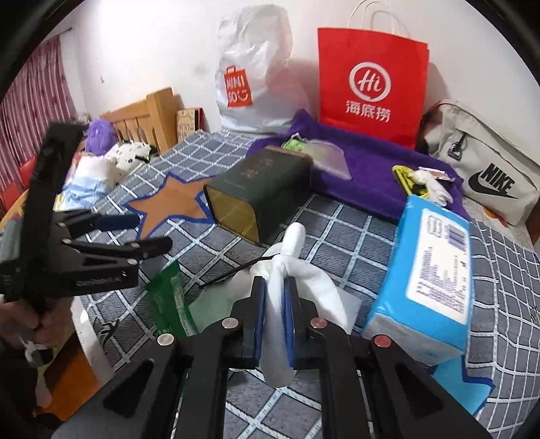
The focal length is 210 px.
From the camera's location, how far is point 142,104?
75.6 centimetres

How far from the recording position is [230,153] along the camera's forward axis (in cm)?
40.5

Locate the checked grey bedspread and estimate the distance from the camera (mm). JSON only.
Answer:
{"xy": [338, 223], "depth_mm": 250}

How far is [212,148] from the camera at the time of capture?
424 millimetres

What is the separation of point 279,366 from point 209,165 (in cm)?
36.7

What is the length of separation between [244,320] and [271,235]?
0.162m

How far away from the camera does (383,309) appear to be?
0.119 metres

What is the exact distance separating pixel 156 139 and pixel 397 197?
45.92 inches

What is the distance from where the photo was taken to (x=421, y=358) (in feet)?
0.389

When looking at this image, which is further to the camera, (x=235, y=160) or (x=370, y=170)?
(x=235, y=160)

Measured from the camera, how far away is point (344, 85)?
1.102 ft

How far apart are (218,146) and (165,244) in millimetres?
326

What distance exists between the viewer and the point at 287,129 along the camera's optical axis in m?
0.433

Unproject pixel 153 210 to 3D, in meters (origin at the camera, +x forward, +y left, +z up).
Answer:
(0.289, 0.193, 0.030)

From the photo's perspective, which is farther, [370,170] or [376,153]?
[376,153]

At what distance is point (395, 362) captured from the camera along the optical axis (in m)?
0.052

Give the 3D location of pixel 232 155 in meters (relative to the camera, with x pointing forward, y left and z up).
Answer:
(0.399, 0.086, 0.151)

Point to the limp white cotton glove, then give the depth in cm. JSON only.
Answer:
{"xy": [297, 270], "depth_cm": 13.8}

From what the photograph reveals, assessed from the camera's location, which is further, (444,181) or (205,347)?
(444,181)
